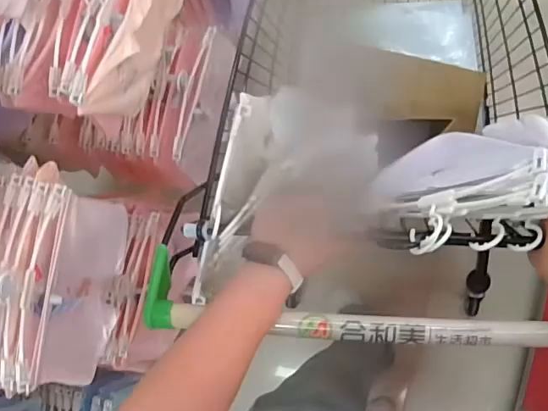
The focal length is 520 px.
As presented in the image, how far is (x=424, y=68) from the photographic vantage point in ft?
3.40

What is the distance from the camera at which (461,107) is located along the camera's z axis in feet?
3.34

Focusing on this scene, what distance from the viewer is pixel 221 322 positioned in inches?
17.44

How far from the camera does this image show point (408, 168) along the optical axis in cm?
68.8

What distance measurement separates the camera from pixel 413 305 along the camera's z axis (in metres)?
1.67

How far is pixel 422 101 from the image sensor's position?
102.9 centimetres

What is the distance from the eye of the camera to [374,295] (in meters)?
1.72

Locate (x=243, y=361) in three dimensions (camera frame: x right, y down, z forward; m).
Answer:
(-0.028, 0.135, 0.442)

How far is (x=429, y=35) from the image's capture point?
103.6cm

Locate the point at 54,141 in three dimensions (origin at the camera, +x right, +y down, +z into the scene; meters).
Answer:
(-0.467, -0.139, 1.038)

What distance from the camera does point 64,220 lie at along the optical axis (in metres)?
0.63
